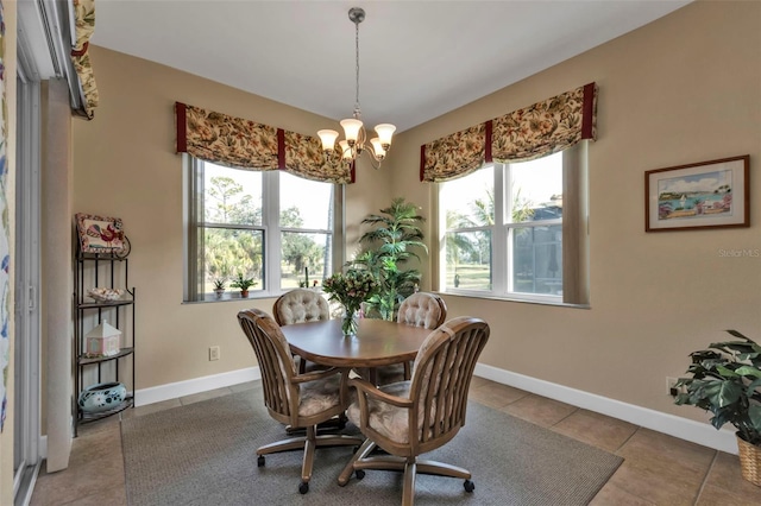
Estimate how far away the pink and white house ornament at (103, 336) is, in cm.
255.7
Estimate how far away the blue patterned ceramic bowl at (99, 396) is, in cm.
257.6
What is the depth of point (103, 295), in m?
2.619
